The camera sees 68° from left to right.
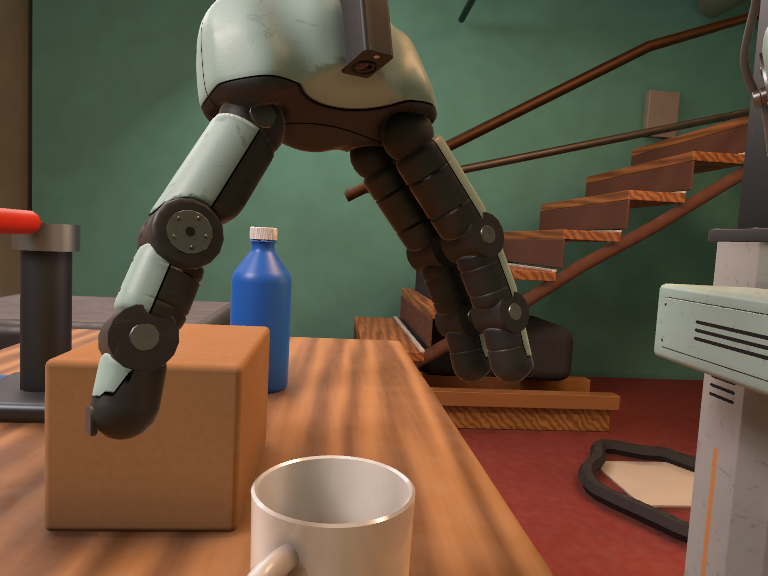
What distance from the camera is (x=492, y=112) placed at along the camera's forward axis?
14.082 feet

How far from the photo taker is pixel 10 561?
0.353 m

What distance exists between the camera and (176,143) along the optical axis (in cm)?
410.6

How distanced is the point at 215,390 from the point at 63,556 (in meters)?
0.137

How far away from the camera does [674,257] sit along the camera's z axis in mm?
4521

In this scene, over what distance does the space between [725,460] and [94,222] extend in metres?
4.300

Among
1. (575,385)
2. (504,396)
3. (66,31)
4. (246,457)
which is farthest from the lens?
(66,31)

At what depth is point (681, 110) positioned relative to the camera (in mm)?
4423

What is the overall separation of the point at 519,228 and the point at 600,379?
135.1cm

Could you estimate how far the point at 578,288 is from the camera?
4.472 metres

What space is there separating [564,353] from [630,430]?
1.905 feet

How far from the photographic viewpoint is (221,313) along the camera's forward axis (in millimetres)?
1503

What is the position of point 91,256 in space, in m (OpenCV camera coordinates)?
(-2.121, -0.228, 4.121)

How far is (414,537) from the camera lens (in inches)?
16.02

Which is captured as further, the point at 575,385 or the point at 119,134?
the point at 119,134

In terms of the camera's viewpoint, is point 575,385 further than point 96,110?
No

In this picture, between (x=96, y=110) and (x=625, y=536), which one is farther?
(x=96, y=110)

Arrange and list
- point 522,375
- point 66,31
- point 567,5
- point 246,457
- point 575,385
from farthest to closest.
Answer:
point 567,5
point 66,31
point 575,385
point 246,457
point 522,375

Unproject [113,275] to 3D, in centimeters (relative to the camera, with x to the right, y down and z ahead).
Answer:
(-197.4, -9.1, 414.6)

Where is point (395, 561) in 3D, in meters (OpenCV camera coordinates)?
(0.005, 0.124, 0.258)

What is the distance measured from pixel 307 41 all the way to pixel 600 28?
4787 mm

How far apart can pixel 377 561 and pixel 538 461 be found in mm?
2619

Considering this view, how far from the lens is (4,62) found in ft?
12.289
